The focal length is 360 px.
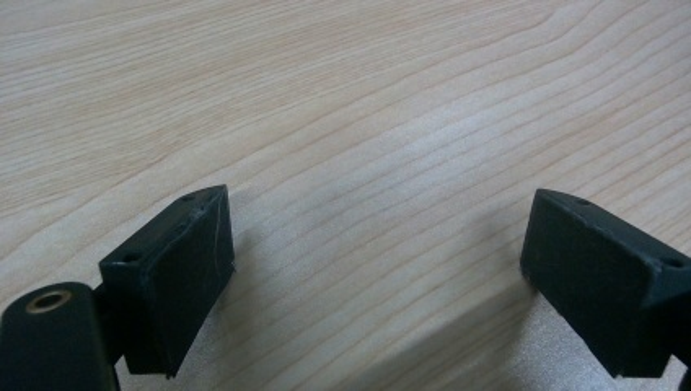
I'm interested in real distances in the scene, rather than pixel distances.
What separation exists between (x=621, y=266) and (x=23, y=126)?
17.7cm

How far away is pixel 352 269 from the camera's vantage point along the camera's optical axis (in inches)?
4.01

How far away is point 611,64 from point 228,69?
0.483ft

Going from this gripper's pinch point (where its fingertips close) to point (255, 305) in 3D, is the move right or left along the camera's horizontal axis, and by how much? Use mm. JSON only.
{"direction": "left", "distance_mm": 35}

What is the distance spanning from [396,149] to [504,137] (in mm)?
37

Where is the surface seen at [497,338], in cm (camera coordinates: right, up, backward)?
(4.0, -3.8, -9.3)

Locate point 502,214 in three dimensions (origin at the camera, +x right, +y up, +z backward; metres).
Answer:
(0.048, -0.006, -0.109)

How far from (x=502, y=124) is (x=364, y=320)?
0.081m

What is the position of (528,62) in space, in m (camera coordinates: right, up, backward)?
(0.071, 0.051, -0.136)

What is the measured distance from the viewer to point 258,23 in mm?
145

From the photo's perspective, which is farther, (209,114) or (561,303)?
(209,114)

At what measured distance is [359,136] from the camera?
12.1cm

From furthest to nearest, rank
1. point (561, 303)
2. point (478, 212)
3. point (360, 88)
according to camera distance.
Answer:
1. point (360, 88)
2. point (478, 212)
3. point (561, 303)

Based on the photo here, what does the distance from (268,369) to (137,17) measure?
149 millimetres

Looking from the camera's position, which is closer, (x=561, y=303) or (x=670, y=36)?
(x=561, y=303)

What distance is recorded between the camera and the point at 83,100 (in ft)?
0.423

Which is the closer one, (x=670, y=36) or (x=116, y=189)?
(x=116, y=189)

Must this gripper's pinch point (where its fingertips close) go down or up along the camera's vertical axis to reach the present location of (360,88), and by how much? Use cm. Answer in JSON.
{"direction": "up", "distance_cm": 4.7}

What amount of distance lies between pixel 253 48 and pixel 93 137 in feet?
0.217

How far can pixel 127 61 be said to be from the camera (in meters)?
0.137

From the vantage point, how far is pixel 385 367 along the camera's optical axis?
0.091 m

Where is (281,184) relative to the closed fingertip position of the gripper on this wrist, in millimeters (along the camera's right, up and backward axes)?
(-30, 11, 0)

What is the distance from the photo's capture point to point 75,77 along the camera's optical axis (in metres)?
0.134

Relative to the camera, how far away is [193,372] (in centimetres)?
9.1

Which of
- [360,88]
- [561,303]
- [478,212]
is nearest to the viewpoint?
[561,303]

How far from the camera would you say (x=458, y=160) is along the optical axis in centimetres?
11.7

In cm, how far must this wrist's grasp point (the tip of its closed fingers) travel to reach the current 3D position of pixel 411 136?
3.2
